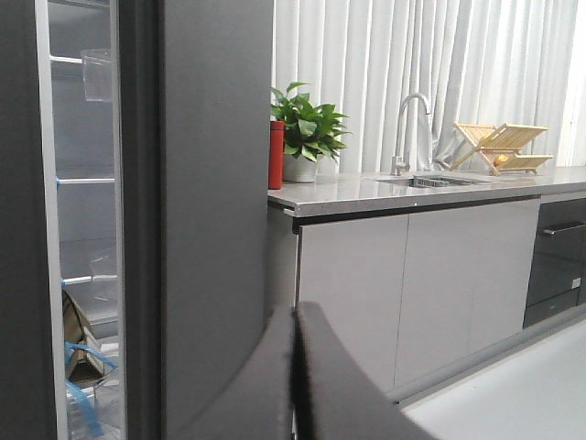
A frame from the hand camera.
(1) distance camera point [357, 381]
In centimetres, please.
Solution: 7.8 cm.
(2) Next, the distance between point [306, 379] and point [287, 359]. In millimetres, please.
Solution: Roughly 5 mm.
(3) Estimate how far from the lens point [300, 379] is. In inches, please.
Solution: Close to 3.6 in.
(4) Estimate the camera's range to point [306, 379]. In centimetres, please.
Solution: 8.2 cm, roughly.
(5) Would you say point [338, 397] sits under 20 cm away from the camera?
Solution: Yes.
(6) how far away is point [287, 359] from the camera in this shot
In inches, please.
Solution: Maybe 3.4 in.
